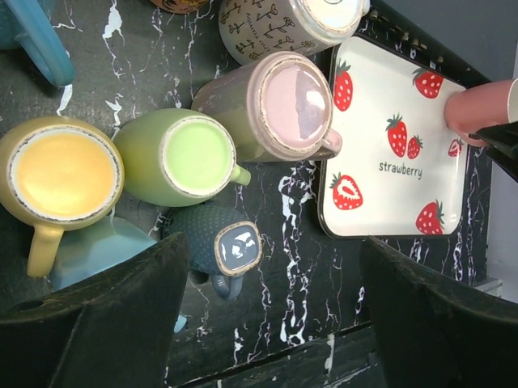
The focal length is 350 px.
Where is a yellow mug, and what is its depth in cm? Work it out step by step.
Location: (64, 173)
Endpoints: (7, 210), (121, 163)
Size in the image = sqrt((121 - 7)^2 + (210 - 163)^2) = 123 px
Actual size ≈ 6.7 cm
Distance from the camera = focal length * actual size / size in the image = 350 * 6.7 / 123 = 19.1 cm
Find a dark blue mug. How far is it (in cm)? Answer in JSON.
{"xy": [234, 246], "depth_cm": 27.7}
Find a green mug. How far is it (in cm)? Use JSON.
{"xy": [185, 158], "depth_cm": 23.6}
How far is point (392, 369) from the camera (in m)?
0.11
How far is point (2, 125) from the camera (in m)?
0.26
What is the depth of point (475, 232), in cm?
69.5
